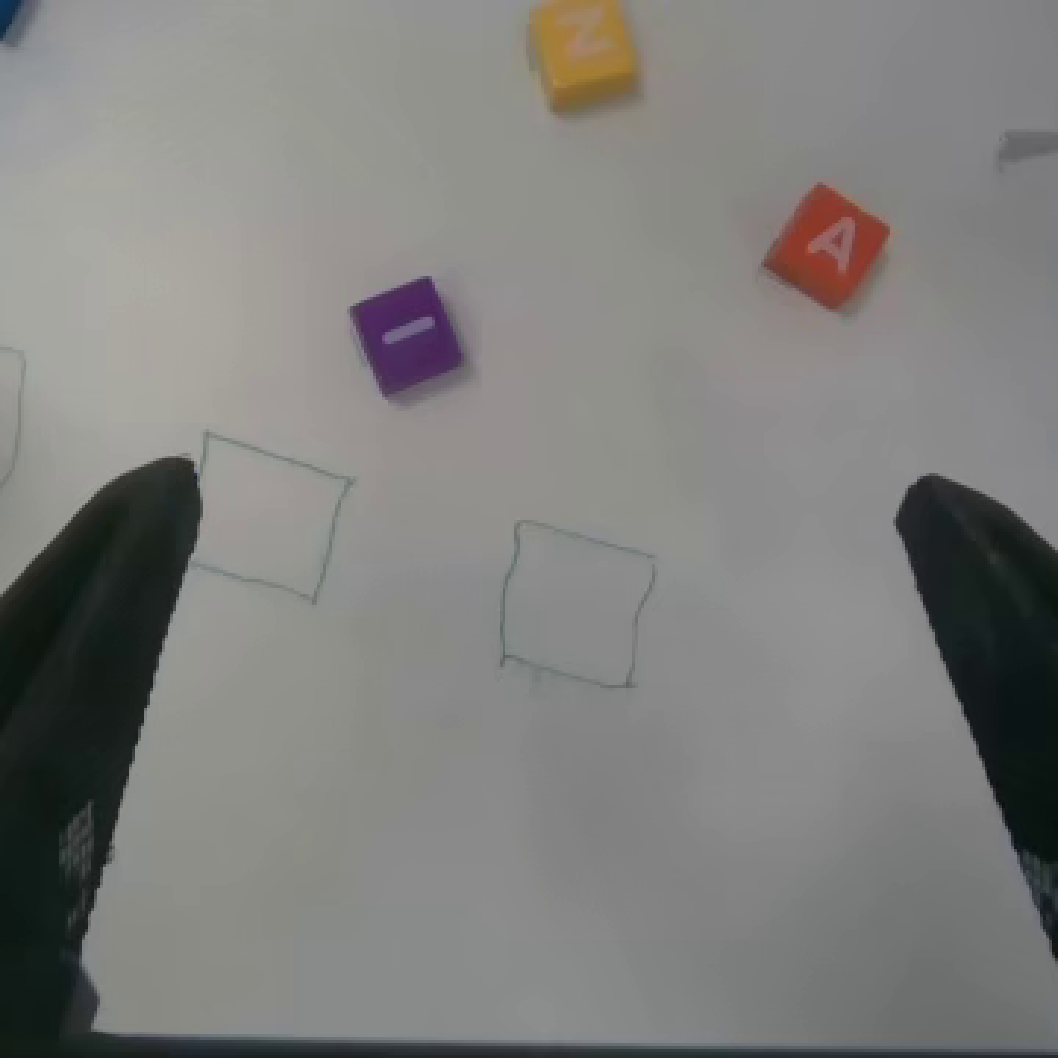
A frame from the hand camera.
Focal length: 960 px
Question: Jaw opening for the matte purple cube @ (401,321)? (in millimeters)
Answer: Close to 30 millimeters.

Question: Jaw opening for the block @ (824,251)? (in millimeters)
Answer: Close to 32 millimeters.

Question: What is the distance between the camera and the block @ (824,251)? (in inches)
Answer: Looks like 12.6 inches.

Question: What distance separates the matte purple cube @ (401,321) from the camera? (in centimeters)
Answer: Roughly 31.4 centimeters from the viewpoint.

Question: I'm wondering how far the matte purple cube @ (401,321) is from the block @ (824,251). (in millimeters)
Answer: The distance is about 145 millimeters.

